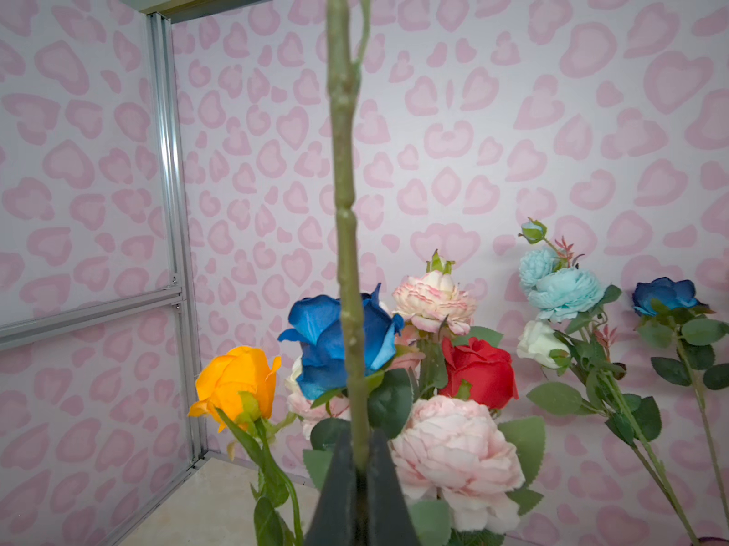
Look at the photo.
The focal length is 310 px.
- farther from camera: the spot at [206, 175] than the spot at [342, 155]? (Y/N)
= Y
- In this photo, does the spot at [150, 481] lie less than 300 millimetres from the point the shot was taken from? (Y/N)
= N
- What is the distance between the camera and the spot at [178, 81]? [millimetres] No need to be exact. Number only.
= 672
